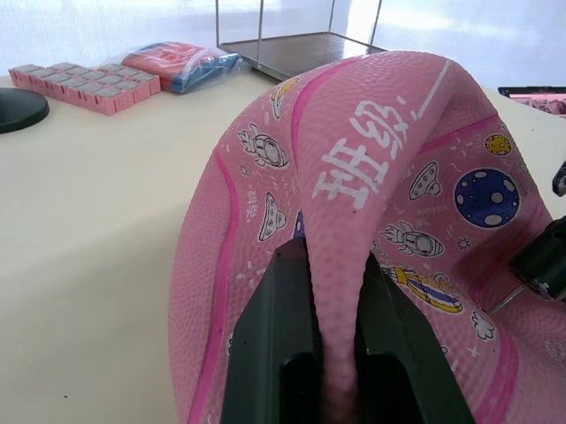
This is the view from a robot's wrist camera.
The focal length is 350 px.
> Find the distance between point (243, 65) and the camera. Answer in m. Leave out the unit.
0.536
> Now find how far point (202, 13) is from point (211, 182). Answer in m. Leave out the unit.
0.567
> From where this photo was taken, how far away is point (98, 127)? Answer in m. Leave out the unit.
0.353
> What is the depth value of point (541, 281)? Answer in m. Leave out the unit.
0.131
